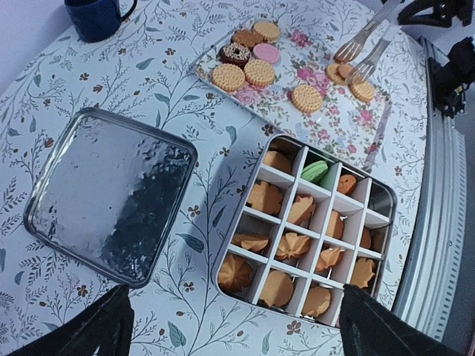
From the viewpoint of this photo, the lid is 271 mm away.
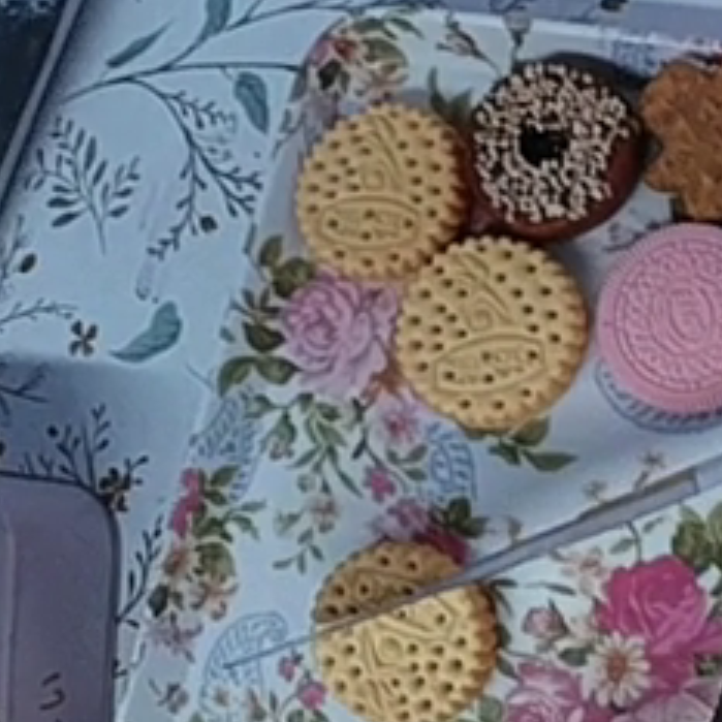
From the viewpoint of this photo, the round tan cookie @ 494,314 is 253 mm away.
